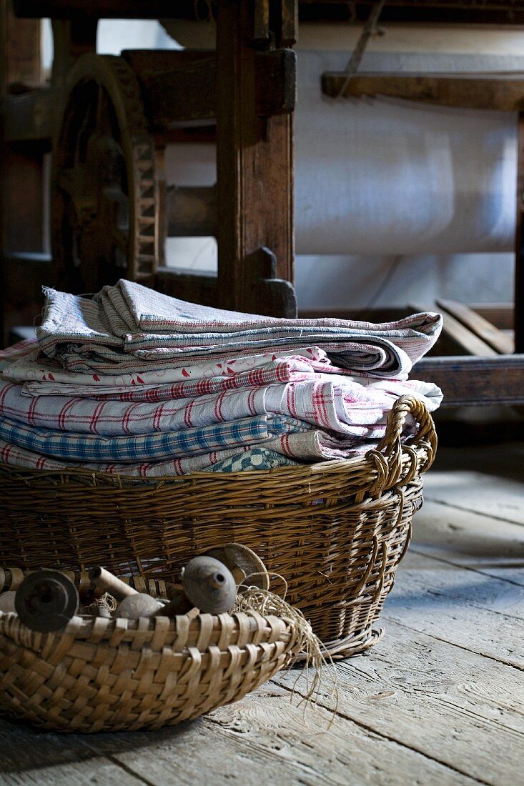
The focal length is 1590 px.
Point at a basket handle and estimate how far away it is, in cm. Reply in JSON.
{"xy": [396, 434], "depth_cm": 180.3}
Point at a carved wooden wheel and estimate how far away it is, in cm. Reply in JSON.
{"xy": [103, 178], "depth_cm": 272.9}
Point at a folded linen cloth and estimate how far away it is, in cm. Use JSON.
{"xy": [210, 334], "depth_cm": 184.2}
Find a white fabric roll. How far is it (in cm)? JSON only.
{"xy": [392, 166], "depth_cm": 281.4}
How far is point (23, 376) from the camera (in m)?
1.90
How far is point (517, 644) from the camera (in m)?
1.93
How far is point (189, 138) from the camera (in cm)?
311.5
